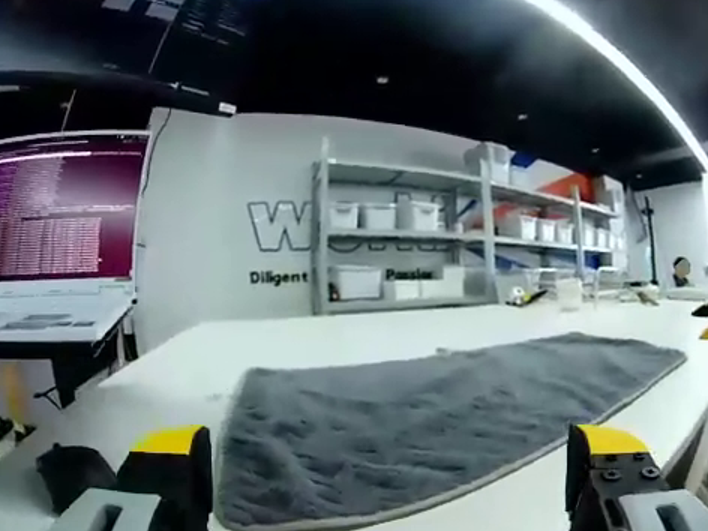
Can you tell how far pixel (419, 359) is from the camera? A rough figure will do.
about 51 cm
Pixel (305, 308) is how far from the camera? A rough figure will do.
about 291 cm
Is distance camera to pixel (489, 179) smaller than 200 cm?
no
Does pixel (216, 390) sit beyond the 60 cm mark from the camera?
no
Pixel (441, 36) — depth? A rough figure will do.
about 190 cm
